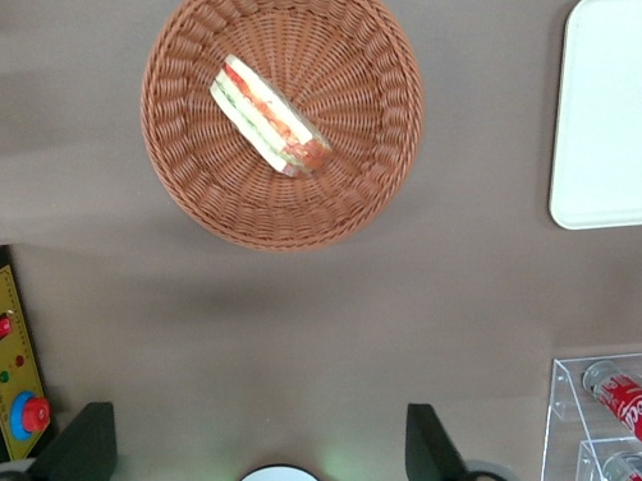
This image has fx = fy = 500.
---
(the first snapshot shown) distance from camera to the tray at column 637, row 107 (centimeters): 59.6
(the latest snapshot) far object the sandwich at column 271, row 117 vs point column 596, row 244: point column 596, row 244
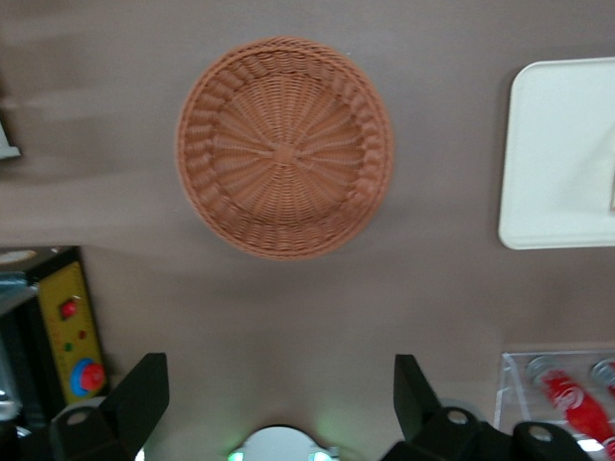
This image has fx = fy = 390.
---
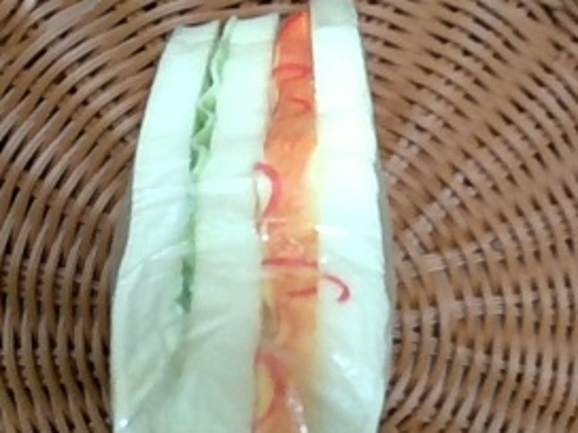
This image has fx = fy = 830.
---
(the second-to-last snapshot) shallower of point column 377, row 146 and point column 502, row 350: point column 377, row 146
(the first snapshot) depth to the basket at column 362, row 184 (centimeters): 57.3
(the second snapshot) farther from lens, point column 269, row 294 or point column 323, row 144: point column 269, row 294
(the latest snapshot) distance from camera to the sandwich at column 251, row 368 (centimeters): 13.7
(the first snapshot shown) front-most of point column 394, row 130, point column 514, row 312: point column 394, row 130
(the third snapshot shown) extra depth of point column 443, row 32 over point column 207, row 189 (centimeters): 7.1
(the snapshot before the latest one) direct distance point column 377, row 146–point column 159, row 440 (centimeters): 67.6
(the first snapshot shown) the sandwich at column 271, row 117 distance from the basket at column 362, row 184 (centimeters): 14.8
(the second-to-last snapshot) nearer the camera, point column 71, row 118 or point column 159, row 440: point column 71, row 118
